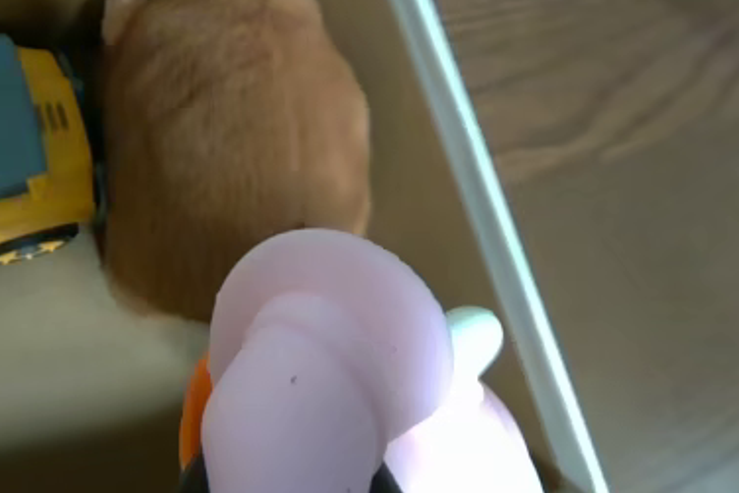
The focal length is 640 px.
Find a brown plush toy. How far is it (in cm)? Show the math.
Position in the image: (236, 110)
Endpoints: (106, 147), (369, 140)
Size in the image = √((369 − 106)² + (147 − 140)²) = 263 px
Physical size ≈ 7.0 cm
Depth = focal length × physical size ÷ size in the image = 640 × 7.0 ÷ 263 = 17.0 cm
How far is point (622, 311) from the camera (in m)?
0.308
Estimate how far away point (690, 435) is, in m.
0.311
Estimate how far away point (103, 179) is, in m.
0.175
